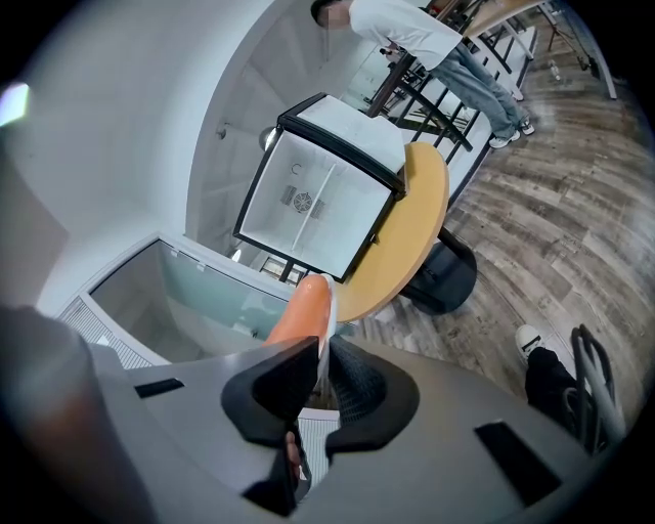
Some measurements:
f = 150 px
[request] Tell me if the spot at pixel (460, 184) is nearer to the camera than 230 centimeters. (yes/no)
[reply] Yes.
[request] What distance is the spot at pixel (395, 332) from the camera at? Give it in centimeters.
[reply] 112.4 centimeters.
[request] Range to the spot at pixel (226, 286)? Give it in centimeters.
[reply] 139.9 centimeters.
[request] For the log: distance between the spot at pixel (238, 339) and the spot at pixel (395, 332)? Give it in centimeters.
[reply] 201.2 centimeters.
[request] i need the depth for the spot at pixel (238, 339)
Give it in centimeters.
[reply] 187.1 centimeters.
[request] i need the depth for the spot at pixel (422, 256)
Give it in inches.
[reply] 13.4 inches.
